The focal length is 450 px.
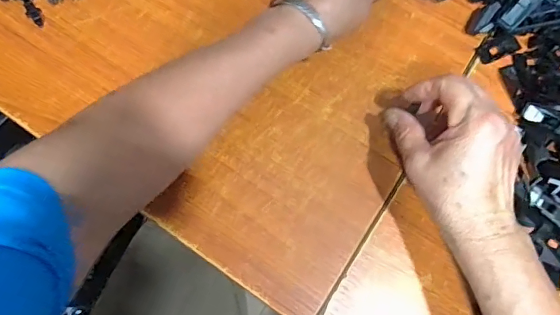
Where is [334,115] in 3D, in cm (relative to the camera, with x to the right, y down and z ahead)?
(5.1, -3.9, 40.9)

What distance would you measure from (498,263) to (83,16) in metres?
0.42

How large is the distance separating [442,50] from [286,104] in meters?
0.16

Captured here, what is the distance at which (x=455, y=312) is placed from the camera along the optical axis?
0.36 metres

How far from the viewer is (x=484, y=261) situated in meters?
0.29

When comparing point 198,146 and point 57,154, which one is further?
point 198,146

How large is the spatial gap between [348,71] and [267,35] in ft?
0.37

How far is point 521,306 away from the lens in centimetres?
27.7

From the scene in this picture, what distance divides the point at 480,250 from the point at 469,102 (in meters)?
0.10

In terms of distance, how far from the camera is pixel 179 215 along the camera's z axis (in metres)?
0.38

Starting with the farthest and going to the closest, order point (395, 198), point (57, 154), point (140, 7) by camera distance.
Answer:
1. point (140, 7)
2. point (395, 198)
3. point (57, 154)

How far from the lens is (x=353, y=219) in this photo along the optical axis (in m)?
0.38

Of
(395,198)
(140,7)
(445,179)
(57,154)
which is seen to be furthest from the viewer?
(140,7)

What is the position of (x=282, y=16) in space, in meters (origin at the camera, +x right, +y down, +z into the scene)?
(0.002, -0.111, 0.345)

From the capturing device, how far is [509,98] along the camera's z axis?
0.41m

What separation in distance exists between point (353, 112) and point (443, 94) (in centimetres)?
10.0

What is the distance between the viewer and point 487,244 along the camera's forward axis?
0.960 ft

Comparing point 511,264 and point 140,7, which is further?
point 140,7

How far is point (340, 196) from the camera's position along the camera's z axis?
0.39m

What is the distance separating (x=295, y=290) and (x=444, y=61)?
0.828 ft

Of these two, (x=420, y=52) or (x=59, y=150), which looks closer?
(x=59, y=150)

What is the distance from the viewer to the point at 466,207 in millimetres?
300

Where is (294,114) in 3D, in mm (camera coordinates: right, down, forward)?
(14, -40, 410)
